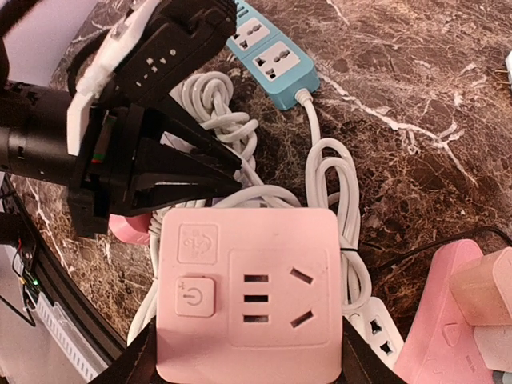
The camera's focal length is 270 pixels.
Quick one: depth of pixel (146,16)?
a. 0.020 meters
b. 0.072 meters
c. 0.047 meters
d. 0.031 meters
b
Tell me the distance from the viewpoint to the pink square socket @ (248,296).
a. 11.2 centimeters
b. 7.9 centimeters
b
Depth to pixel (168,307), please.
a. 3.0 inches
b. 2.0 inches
a
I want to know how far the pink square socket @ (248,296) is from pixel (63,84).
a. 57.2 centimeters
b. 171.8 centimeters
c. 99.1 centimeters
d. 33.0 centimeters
a
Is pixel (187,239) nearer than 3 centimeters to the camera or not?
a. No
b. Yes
a
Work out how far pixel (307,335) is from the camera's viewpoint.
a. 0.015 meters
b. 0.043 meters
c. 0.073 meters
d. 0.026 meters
c
